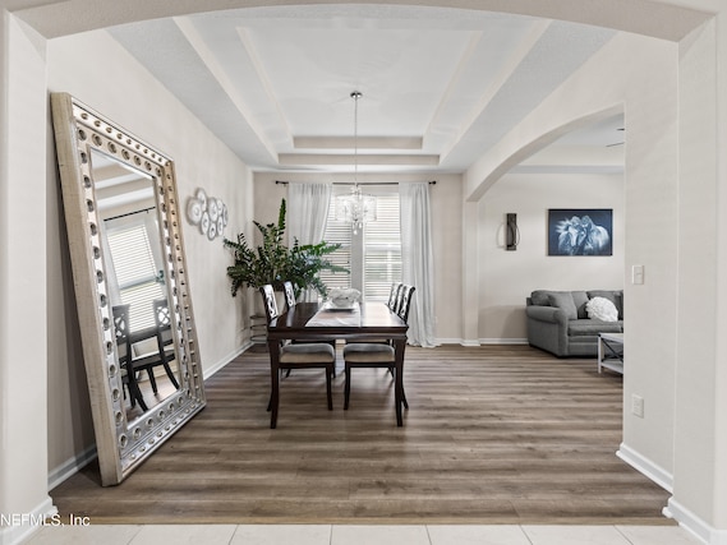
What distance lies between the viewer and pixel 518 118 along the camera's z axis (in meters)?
4.10

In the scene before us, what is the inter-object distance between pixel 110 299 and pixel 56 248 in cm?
38

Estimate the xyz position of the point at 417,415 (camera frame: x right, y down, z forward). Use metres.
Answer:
(0.42, 1.13, 3.37)

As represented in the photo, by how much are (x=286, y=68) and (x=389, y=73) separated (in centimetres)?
88

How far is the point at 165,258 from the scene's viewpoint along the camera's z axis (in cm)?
323

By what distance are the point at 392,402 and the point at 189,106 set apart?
3194 mm

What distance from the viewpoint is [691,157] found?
1957 mm

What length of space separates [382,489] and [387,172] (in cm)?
493

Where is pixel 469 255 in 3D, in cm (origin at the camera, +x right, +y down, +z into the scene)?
(157, -25, 635)

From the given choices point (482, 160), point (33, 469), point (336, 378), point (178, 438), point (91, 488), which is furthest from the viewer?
point (482, 160)

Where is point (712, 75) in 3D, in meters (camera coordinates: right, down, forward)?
(1.50, -0.85, 1.85)

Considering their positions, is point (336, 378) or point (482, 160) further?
point (482, 160)

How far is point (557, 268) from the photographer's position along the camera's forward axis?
260 inches

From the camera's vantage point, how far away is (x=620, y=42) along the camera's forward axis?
2.68 meters

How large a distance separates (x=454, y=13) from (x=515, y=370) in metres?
3.71

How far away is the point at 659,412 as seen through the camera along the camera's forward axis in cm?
235

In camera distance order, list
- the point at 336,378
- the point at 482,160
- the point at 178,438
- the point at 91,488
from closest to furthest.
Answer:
1. the point at 91,488
2. the point at 178,438
3. the point at 336,378
4. the point at 482,160

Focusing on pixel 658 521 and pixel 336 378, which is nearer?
pixel 658 521

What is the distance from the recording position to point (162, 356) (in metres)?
3.03

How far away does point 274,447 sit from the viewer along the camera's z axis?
2738 millimetres

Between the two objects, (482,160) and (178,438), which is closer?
(178,438)

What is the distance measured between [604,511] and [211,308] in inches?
151

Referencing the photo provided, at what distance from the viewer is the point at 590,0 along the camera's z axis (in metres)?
1.93
